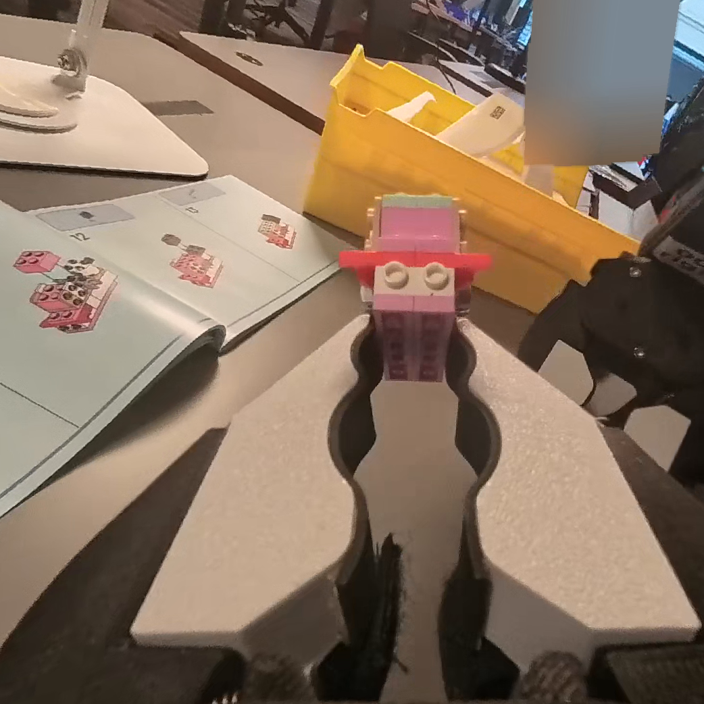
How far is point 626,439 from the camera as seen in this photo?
8.7 centimetres

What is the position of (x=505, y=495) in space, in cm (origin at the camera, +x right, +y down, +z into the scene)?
(2.3, 2.2, 7.9)

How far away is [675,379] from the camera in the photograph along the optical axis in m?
0.226

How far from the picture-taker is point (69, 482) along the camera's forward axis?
0.656 ft

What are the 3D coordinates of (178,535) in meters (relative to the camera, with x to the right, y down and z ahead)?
(-0.023, 0.026, 0.077)

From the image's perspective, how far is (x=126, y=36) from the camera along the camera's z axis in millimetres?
657

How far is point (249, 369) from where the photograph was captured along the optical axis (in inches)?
11.11

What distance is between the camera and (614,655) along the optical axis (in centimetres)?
5.7

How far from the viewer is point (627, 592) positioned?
0.206 feet

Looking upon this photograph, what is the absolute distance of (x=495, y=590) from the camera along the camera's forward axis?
6.7cm

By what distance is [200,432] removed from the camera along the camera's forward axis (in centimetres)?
23.9
